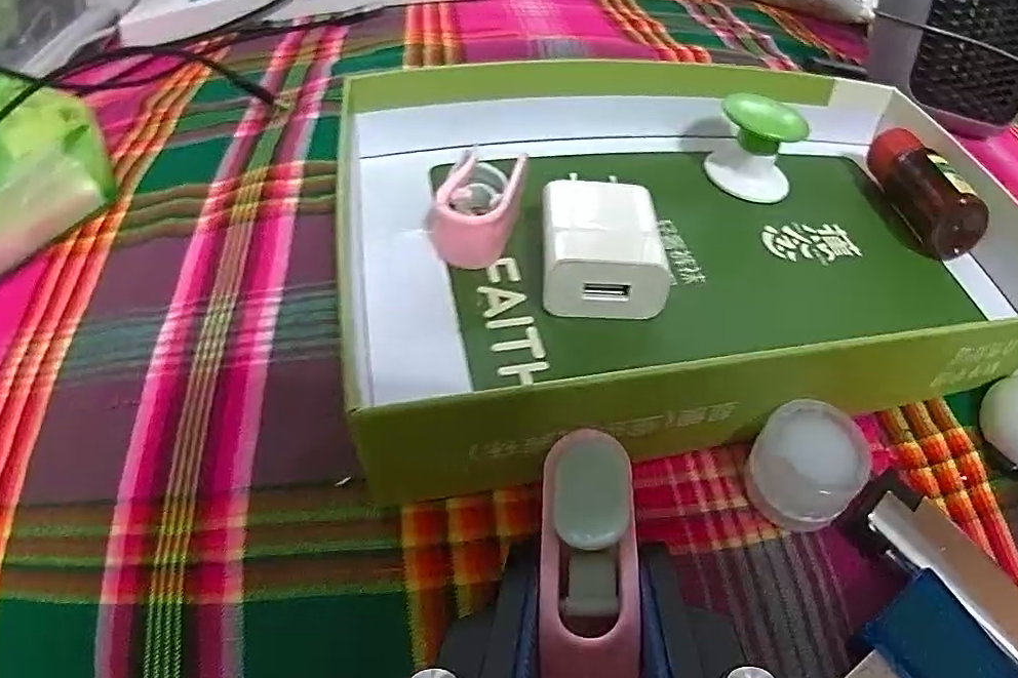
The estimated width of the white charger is 32 millimetres.
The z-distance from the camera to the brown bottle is 210 millimetres.
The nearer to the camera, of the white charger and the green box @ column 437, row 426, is the green box.
